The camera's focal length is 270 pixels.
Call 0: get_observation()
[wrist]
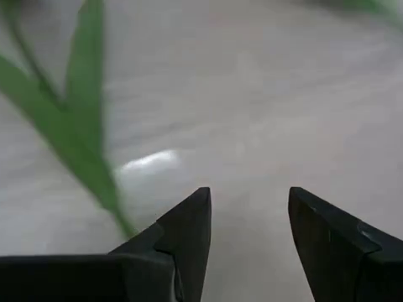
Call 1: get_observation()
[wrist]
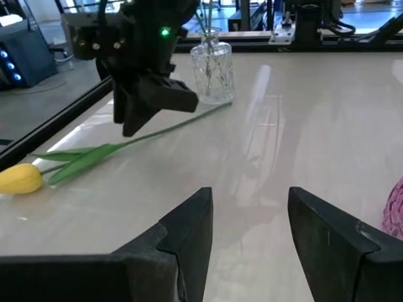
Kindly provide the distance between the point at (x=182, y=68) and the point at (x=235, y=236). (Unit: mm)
461 millimetres

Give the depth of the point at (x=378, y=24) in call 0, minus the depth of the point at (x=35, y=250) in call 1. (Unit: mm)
-100 millimetres

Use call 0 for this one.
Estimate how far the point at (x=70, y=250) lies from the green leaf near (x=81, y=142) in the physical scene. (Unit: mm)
46 millimetres

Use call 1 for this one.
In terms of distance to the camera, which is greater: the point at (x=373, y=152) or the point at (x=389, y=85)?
the point at (x=389, y=85)

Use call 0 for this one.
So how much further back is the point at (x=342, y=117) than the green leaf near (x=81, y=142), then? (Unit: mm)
25 millimetres

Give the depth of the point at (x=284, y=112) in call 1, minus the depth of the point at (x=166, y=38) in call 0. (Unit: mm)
263 millimetres

